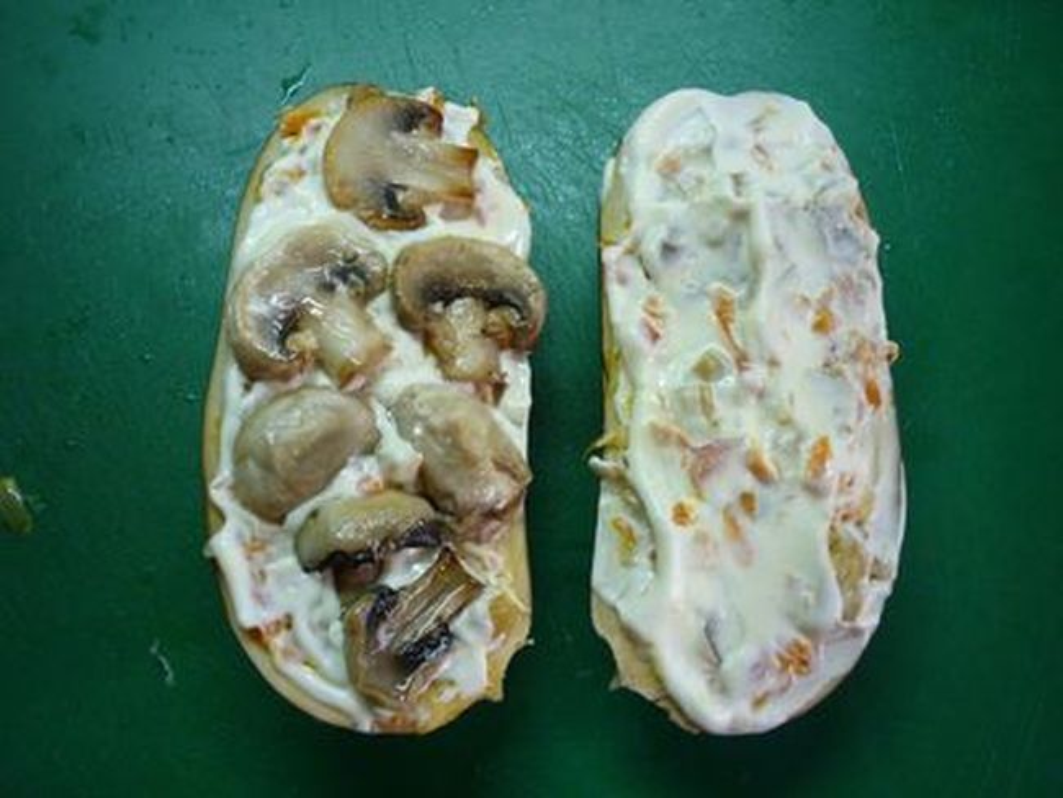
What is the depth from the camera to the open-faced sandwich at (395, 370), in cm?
28.2
